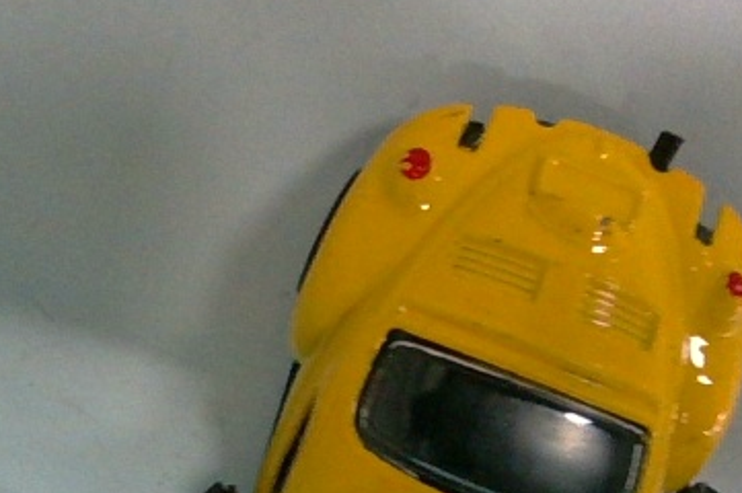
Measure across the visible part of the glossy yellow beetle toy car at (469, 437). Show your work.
Physical size ≈ 4.1 cm
Edge pixels: (288, 397), (683, 485)
Size in pixels = √((683 - 288)² + (485 - 397)²) = 405 px
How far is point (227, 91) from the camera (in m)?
0.100
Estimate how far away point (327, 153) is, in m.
0.101
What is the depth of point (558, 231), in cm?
7.5
